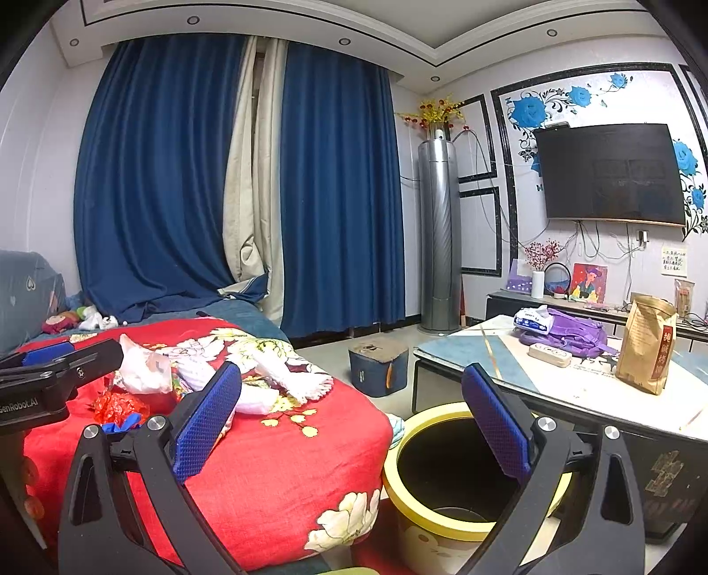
**Question:** What's the depth to pixel 574,276?
[1] 3.12 m
[2] 6.29 m
[3] 12.71 m
[4] 1.54 m
**Answer:** 4

**Question:** From the camera, how far is pixel 190,289?
[1] 4.27 m
[2] 2.61 m
[3] 6.96 m
[4] 1.60 m
**Answer:** 4

**Question:** Work out how far pixel 481,280 is from pixel 446,234.
[1] 0.82 m
[2] 0.56 m
**Answer:** 2

